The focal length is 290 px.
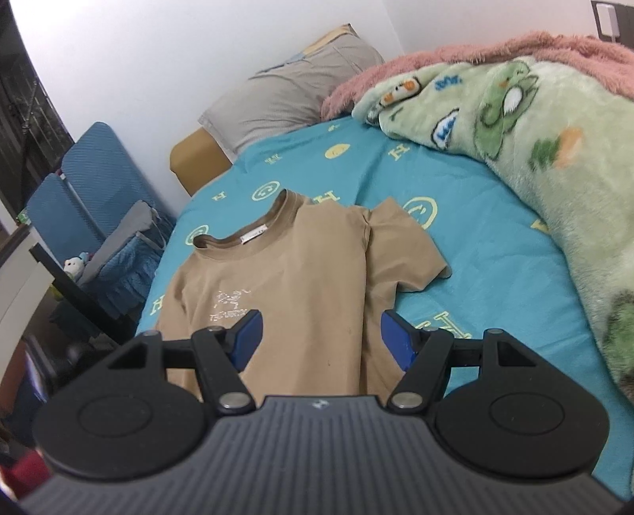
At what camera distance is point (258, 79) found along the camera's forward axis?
92.9cm

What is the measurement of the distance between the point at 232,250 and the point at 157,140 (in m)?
0.931

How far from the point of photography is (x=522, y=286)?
0.832 feet

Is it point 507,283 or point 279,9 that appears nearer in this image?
point 507,283

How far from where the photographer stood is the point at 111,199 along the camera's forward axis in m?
1.137

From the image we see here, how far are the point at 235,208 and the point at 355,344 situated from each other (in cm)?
52.1

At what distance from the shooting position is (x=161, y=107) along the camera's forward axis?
102.5cm

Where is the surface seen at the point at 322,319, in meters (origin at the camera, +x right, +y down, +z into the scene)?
(0.000, 0.078, 0.304)

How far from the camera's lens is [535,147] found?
23.5cm

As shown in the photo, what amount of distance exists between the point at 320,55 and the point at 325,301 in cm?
95.3

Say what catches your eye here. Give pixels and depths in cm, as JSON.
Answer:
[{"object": "grey pillow", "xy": [289, 91], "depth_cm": 91.0}, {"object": "pink fleece", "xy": [455, 59], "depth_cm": 50.6}, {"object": "green cartoon blanket", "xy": [535, 138], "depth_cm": 23.7}, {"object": "blue patterned bed sheet", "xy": [475, 245], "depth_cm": 32.7}, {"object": "tan T-shirt", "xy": [293, 273], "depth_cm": 37.7}, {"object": "blue chair", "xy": [91, 186], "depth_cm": 107.3}]

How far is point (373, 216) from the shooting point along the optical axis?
0.430 meters

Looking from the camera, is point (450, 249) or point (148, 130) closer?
point (450, 249)

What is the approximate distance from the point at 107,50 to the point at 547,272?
61.89 inches

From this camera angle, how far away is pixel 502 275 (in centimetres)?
27.8

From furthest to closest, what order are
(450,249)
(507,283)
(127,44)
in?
(127,44), (450,249), (507,283)

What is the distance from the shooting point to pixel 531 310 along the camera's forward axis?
22.9 centimetres

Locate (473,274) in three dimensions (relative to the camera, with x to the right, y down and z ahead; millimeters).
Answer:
(172, 32, 304)
